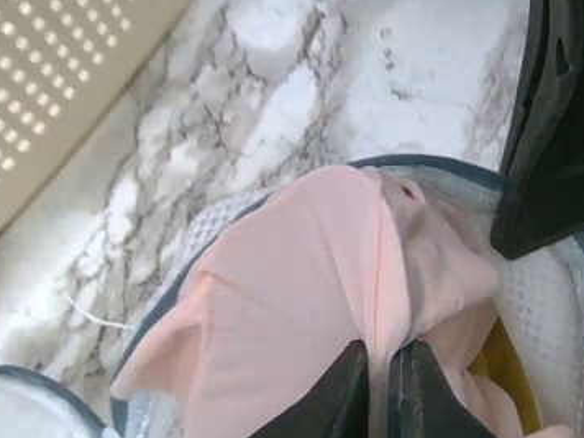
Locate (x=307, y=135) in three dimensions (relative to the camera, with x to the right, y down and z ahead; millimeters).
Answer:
(9, -41, 364)

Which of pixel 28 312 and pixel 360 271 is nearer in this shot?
pixel 360 271

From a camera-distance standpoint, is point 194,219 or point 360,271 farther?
point 194,219

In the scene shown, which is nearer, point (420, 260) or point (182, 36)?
point (420, 260)

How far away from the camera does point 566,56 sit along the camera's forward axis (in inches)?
6.34

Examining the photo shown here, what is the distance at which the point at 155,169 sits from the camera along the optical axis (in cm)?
37.1

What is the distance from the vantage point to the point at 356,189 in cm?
15.2

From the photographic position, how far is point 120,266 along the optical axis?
0.36 metres

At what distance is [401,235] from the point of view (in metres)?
0.14

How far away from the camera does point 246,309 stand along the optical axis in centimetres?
15.8

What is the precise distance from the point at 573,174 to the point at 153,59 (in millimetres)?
259

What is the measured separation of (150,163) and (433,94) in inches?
5.75

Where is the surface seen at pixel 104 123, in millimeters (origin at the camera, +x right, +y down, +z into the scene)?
(-92, -47, 384)

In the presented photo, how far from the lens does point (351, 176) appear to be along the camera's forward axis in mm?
154

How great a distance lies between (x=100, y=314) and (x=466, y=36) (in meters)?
0.23

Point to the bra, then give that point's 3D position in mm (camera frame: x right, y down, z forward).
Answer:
[292,291], at (1, 16, 154)

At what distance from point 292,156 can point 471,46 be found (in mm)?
109

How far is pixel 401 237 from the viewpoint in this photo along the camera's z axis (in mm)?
143
